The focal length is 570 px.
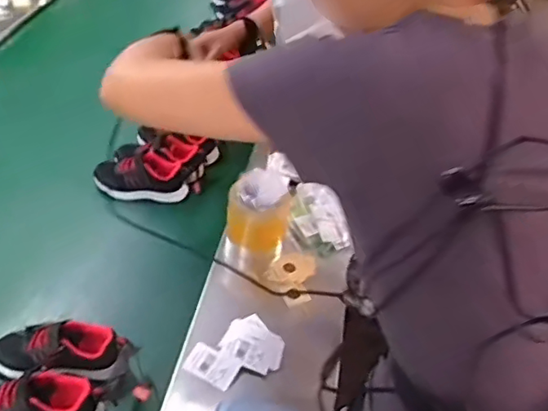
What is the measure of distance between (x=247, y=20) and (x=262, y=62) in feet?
2.85

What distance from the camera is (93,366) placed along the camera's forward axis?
78.5cm

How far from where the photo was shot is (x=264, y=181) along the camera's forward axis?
96.7cm

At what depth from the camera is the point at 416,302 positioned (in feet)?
1.98

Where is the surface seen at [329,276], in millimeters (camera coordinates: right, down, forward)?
(95, 122, 981)

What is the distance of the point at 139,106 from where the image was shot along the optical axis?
596 mm

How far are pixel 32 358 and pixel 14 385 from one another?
5.7 centimetres

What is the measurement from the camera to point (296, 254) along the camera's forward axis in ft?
3.39

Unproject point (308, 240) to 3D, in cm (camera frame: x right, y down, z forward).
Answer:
(6.5, 6.5, 106.5)

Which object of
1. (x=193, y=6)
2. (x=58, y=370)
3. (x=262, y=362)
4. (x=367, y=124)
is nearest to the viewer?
(x=367, y=124)

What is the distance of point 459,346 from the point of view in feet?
1.96

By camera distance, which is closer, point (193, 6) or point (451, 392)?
point (451, 392)

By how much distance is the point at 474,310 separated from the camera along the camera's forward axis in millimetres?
578

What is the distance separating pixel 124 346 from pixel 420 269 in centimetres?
45.5

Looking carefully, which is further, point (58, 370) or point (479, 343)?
point (58, 370)

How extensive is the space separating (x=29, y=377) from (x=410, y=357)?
19.38 inches

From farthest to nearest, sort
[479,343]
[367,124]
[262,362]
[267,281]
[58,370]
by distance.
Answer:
[267,281], [262,362], [58,370], [479,343], [367,124]

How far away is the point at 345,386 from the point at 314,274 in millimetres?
193

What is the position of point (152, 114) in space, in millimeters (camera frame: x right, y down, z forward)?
(-127, -95, 596)

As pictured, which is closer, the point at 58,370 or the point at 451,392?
the point at 451,392

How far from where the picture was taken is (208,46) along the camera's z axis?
1263 mm

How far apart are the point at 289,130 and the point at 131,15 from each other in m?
1.61

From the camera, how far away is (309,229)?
1063 millimetres
